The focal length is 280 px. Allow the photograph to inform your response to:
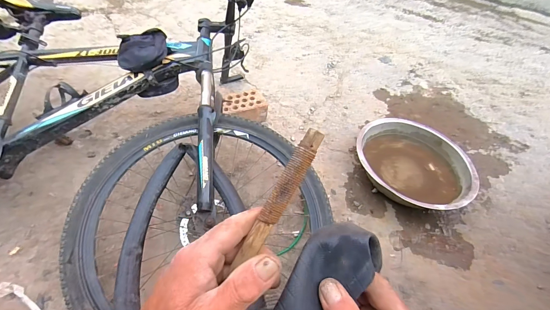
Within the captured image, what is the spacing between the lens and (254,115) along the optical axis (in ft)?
3.481

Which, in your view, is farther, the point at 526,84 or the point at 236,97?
the point at 526,84

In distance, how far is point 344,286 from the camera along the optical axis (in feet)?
0.756

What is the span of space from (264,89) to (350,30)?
837 millimetres

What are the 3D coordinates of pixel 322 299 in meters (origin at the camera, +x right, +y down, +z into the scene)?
(0.039, 0.117, 0.226)

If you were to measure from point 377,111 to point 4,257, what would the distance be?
1321 millimetres

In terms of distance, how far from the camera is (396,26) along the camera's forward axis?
6.020ft

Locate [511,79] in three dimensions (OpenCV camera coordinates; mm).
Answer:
(1247, -398, 1466)

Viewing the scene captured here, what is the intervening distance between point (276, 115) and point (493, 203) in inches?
33.12

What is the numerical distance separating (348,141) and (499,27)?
1819mm

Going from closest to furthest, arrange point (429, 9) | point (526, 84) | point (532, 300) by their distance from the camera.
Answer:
point (532, 300)
point (526, 84)
point (429, 9)

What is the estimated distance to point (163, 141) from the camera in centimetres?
77.1

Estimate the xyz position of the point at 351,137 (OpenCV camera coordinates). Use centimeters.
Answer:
(30.0, -7.1, 109.6)

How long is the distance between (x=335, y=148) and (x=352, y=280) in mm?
867

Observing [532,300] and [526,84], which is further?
[526,84]

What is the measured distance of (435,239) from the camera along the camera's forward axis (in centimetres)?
84.2

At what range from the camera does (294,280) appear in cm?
22.6

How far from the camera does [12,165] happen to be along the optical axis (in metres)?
0.772

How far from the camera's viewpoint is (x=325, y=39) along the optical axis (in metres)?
1.634

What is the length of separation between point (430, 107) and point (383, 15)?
1.014 m

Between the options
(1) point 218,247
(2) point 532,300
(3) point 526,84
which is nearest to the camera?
(1) point 218,247

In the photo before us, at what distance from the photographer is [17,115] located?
1.078m
